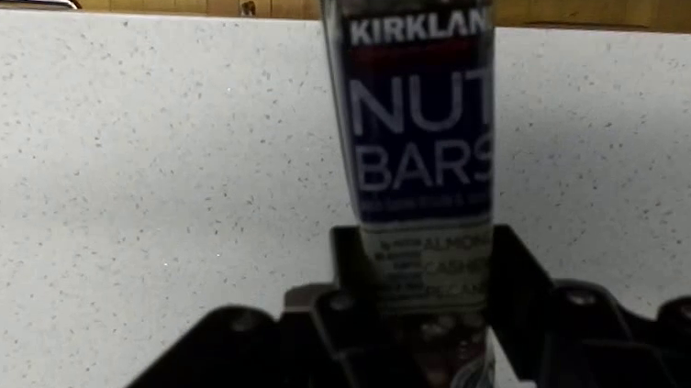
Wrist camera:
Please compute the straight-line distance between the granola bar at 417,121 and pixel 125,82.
0.290 m

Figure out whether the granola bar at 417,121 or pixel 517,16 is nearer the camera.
the granola bar at 417,121

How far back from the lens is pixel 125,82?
0.388 m

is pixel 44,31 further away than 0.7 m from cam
no

